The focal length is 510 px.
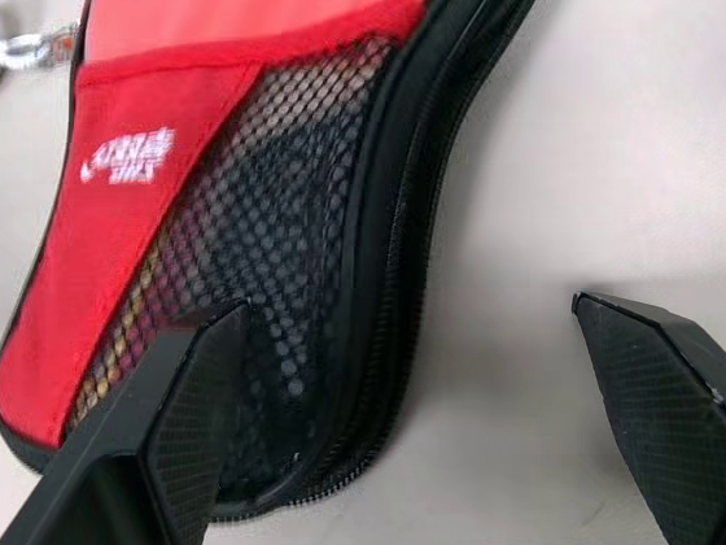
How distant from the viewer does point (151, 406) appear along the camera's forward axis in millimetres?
65

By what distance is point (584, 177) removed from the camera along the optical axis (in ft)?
0.362

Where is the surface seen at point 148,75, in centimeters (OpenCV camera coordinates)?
(-6.5, -5.9, 15.2)

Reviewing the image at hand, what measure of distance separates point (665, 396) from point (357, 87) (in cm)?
8.1

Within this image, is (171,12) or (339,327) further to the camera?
(171,12)

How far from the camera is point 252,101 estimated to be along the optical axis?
0.127 metres

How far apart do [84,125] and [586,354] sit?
0.152 metres

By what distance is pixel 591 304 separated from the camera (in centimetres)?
9.3

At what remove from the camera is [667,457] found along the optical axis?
0.075 m

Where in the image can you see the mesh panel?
[274, 306]

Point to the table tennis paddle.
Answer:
[145, 313]

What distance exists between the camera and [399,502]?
110 mm

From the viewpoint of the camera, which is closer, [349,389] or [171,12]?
[349,389]

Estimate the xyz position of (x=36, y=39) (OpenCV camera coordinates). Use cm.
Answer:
(-14.6, -10.5, 22.4)

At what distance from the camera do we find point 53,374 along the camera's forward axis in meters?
0.134

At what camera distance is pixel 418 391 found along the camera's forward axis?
4.51 inches

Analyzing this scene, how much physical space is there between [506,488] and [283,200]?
0.076 metres

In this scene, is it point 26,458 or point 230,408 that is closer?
point 230,408

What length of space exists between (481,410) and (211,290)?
0.063 metres
